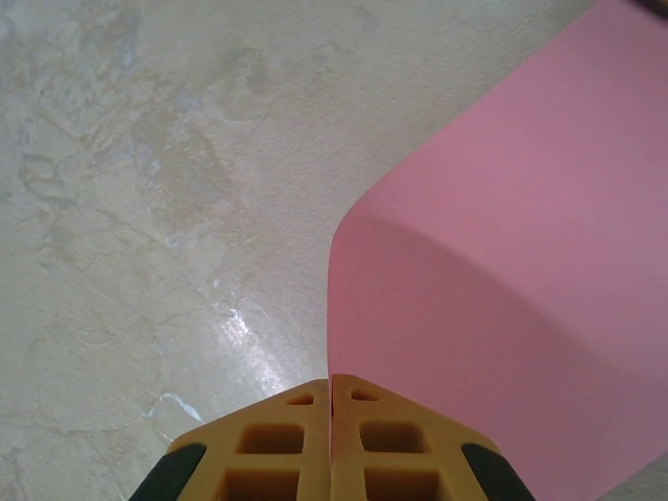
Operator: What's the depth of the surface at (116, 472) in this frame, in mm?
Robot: The surface at (116, 472) sits about 167 millimeters away.
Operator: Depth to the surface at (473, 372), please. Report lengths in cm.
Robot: The camera is 12.6 centimeters from the surface at (473, 372).
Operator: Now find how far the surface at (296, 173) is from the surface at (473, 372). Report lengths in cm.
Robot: 9.4 centimeters
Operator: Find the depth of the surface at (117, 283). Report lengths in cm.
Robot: The surface at (117, 283) sits about 18.4 centimeters away.
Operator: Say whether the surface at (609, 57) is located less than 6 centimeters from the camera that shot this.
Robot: No
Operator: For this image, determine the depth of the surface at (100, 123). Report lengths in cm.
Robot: I'd estimate 20.5 centimeters.
